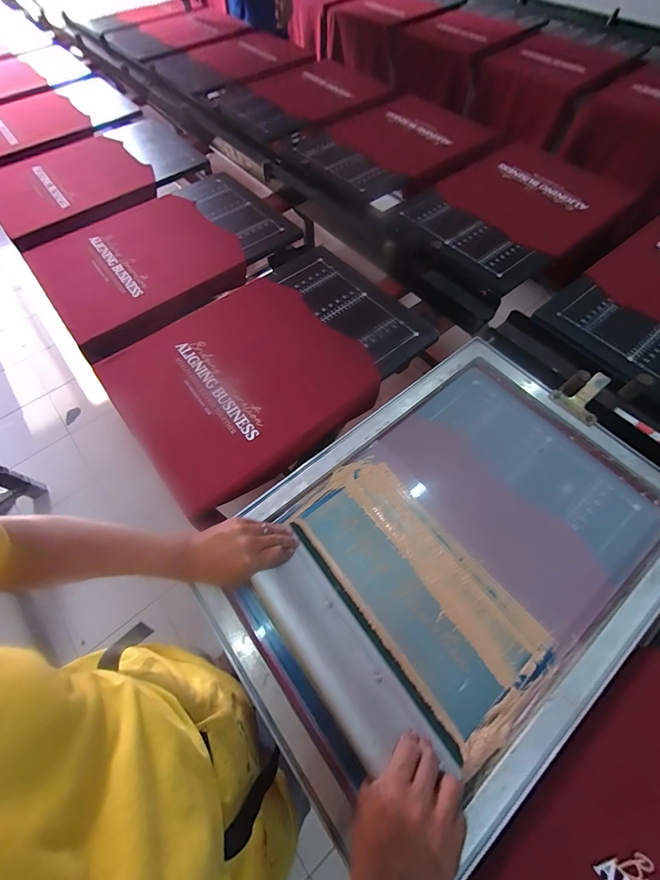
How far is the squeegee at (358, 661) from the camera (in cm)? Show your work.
Endpoints: (298, 547), (459, 776)
Actual size ~ 34.0 cm
Apparent size = sqrt((459 - 298)**2 + (776 - 547)**2) = 280 px
Focal length ~ 340 px
Depth = focal length * actual size / apparent size = 340 * 34.0 / 280 = 41.3 cm
